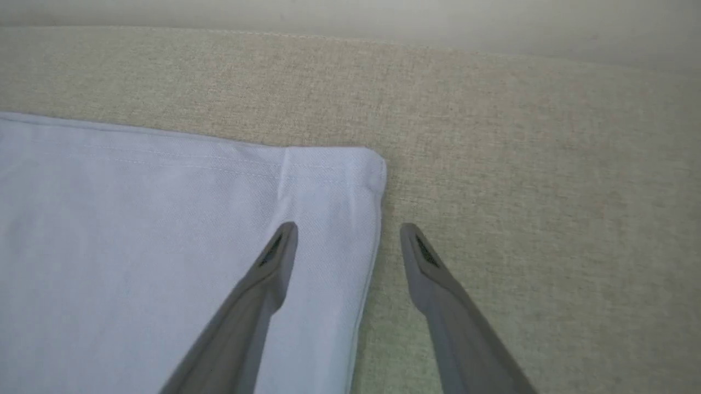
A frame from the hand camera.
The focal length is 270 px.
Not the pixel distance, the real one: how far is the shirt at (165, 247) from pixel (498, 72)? 25.7 centimeters
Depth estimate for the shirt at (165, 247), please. 16.8 centimeters
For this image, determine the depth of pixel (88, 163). 19.1 centimeters
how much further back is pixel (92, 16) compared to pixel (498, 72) 12.5 centimeters
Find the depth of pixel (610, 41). 23.3 centimeters
